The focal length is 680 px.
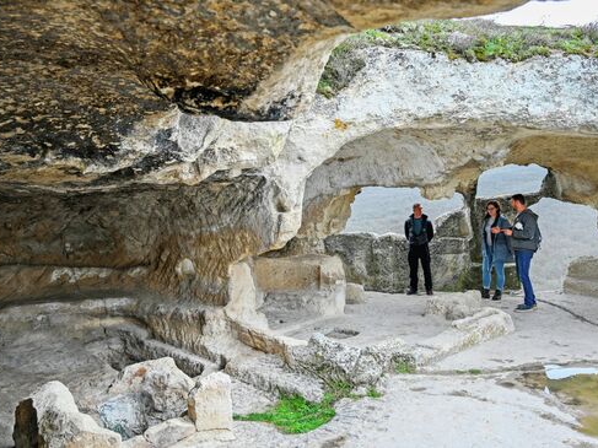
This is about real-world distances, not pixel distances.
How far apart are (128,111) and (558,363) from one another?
424cm

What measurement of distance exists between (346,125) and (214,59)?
4.35 metres

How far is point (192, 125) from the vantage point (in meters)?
4.39

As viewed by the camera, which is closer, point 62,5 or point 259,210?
point 62,5

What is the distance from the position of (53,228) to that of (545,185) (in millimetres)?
7582

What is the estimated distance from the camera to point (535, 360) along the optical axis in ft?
19.3

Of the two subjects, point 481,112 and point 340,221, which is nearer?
point 481,112

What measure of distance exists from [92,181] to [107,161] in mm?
969

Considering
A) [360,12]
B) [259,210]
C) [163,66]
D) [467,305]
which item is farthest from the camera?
[467,305]

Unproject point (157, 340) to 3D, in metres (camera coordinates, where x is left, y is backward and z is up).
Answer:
(1.44, -7.00, -1.19)

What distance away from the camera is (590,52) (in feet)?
22.4

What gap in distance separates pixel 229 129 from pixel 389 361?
7.60 feet

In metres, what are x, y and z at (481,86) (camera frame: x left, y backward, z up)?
(-1.84, -6.82, 1.38)

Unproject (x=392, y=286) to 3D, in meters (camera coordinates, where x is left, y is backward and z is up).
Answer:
(-1.80, -13.10, -1.21)

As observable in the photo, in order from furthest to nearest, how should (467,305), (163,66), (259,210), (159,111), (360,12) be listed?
(467,305) → (259,210) → (159,111) → (163,66) → (360,12)

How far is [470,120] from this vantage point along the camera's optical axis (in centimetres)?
695

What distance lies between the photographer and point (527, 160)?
9.88m

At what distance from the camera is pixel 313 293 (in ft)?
25.8

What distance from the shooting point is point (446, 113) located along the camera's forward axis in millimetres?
6825

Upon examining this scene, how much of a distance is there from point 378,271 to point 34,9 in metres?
11.4

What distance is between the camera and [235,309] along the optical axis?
21.5 ft

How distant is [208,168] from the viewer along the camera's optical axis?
5.49 m
